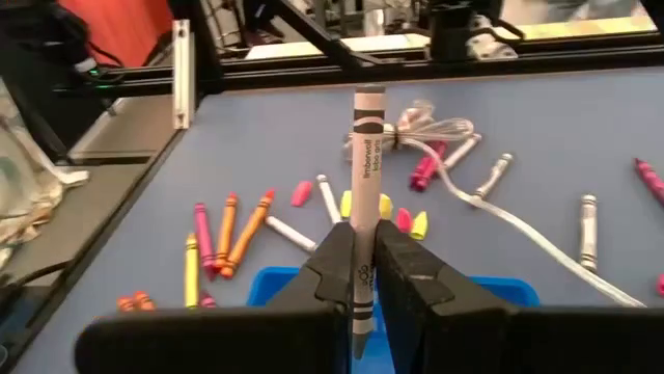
By how much does the camera's distance to pixel 119,86 exceed its distance to pixel 471,296 (inches)? No need to be exact.
approx. 19 inches
Measure the straight-line distance from pixel 471,296 to pixel 536,331. Measure in inches. No need to be exact.
approx. 1 inch
Taking 1.9 inches as the threshold, is the white paper-wrapped crayon near 365,156 beyond it from the camera? Reply YES or NO.
YES
Can you see whether pixel 280,67 or pixel 536,331 is farther from the camera?
pixel 280,67
